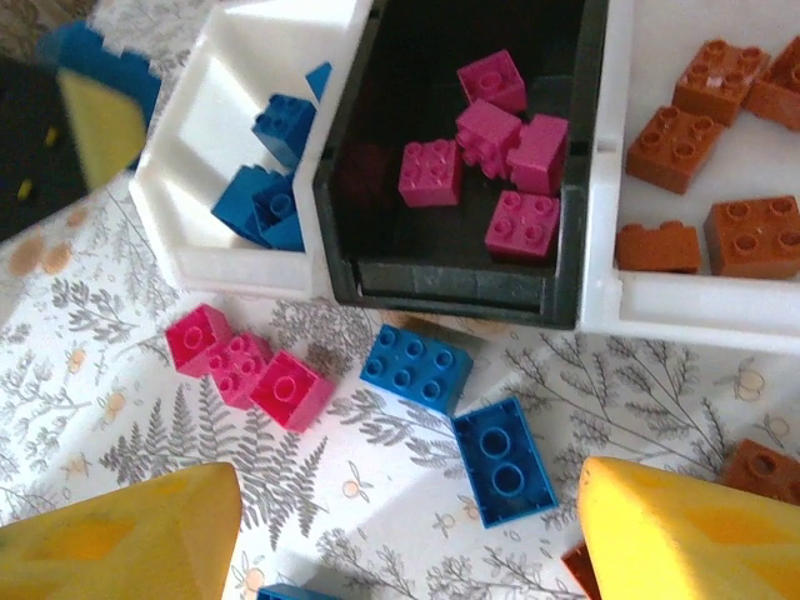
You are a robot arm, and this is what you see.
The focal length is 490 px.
Suppose two copies of the white tray at (698, 309) slid sideways at the same speed in opposite directions. Which way, right or left, is the one that exits the photo first going?
right
From the camera's perspective, if the gripper moves sideways to knock the blue lego at (513, 488) aside, is the gripper side closest to the blue lego at (513, 488) its left or right?
right
The white tray at (698, 309) lands on which side, right or left, if the image is flipped top-to-bottom?
right
